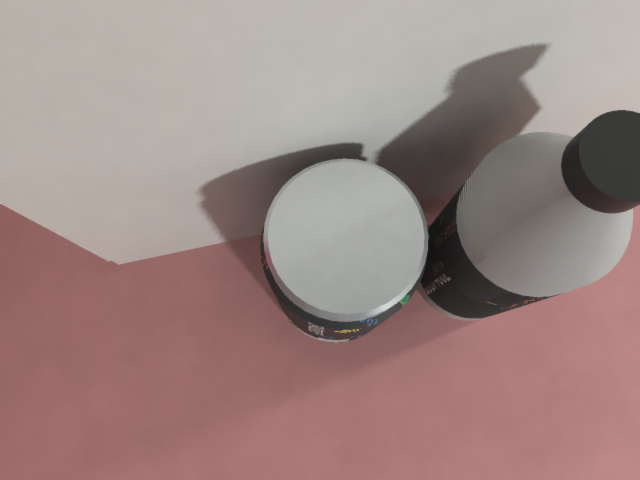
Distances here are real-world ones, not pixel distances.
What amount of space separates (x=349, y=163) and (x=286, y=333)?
0.494 ft

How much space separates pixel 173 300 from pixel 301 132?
0.176 m

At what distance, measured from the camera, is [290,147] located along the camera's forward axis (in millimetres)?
241

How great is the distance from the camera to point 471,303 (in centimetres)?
29.7

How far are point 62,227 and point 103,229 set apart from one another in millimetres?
21

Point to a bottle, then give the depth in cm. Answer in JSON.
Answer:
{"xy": [536, 219], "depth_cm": 20.6}

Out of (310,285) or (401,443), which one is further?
(401,443)

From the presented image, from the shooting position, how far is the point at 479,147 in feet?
0.975

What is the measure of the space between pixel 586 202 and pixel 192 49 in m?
0.130

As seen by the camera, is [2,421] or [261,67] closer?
[261,67]

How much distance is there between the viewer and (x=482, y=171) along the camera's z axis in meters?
0.233

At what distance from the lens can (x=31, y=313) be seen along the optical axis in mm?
358

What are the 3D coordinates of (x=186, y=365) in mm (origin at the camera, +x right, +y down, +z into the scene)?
(-82, 77, 352)

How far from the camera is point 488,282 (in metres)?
0.250

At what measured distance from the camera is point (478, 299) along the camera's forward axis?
283 millimetres

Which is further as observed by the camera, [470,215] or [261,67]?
[470,215]

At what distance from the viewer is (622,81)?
0.252 m

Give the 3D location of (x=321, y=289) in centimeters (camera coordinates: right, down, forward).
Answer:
(0.1, 2.0, 22.9)
